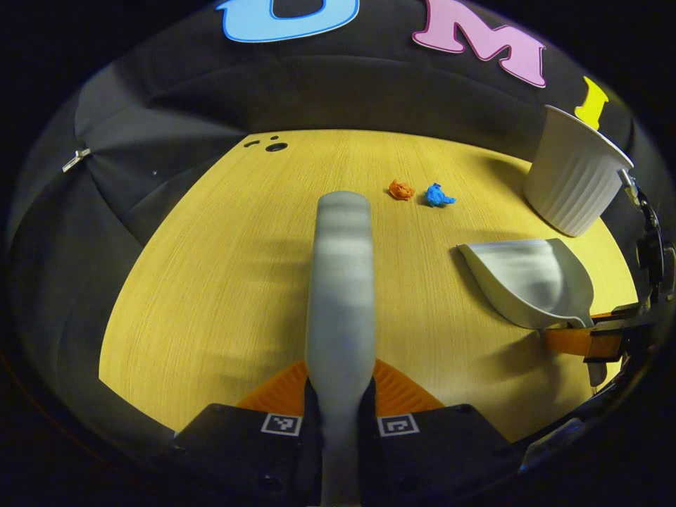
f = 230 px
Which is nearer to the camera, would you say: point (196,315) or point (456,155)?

point (196,315)

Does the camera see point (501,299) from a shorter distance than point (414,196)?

yes

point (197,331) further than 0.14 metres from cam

yes

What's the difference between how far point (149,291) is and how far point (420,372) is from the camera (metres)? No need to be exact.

0.06 metres

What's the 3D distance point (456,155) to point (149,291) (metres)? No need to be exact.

0.67 metres

